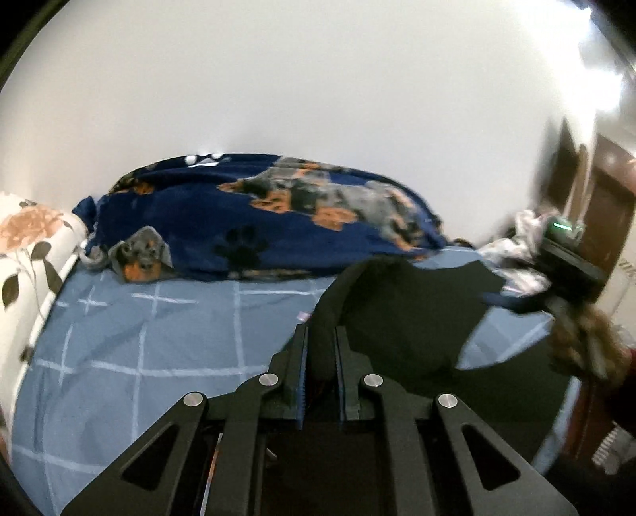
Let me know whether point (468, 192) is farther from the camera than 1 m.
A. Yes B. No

B. No

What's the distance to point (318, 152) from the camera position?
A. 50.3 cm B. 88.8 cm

A. 50.3 cm

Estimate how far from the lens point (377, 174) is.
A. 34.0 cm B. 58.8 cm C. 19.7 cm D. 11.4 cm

B. 58.8 cm

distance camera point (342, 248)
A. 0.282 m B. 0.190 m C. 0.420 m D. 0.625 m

C. 0.420 m

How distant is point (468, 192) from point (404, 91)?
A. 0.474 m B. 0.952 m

A. 0.474 m

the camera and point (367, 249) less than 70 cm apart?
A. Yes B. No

A. Yes

